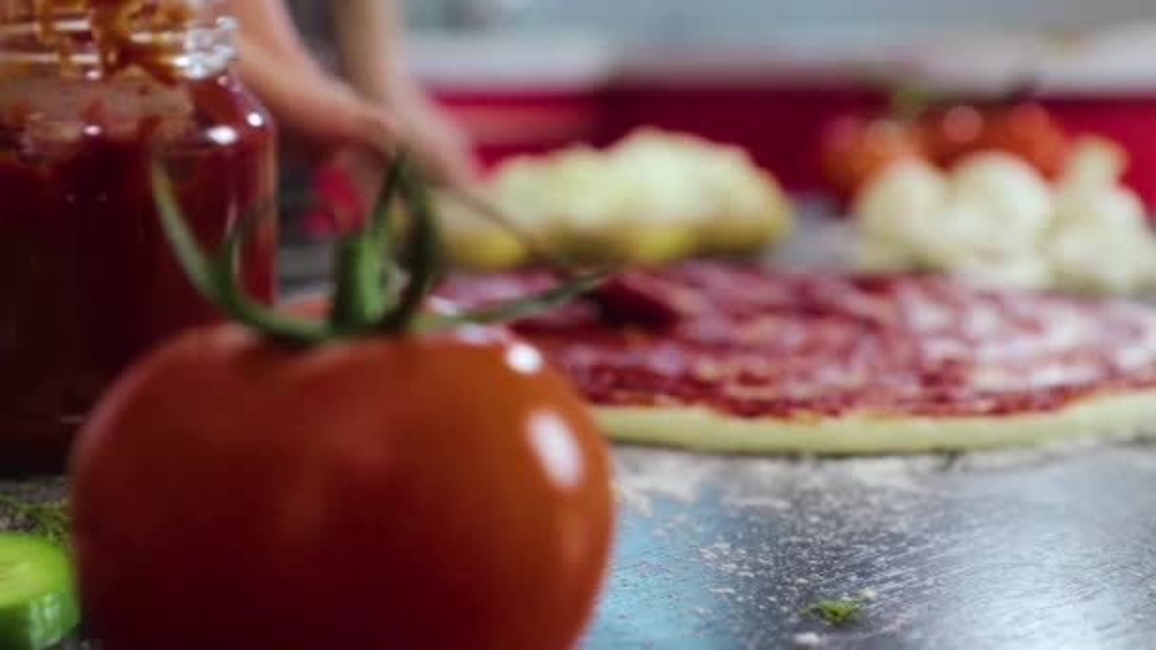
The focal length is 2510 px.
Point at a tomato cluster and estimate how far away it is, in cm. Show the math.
Location: (940, 141)
Opposite edges: (820, 151), (1065, 130)
Apparent span = √((1065 - 820)² + (151 - 130)²) = 246 px
True span ≈ 12.0 cm
Depth = focal length × true span / apparent span = 2510 × 12.0 / 246 = 122.4 cm
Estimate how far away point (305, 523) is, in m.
0.607
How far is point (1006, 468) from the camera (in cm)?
77.7
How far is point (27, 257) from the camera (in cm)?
72.5
